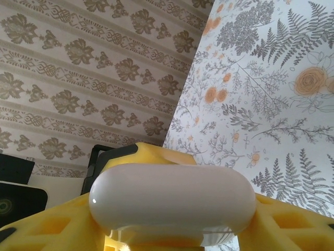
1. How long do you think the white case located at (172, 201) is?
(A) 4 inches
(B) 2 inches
(B)
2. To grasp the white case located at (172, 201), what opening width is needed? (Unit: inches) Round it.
1 inch
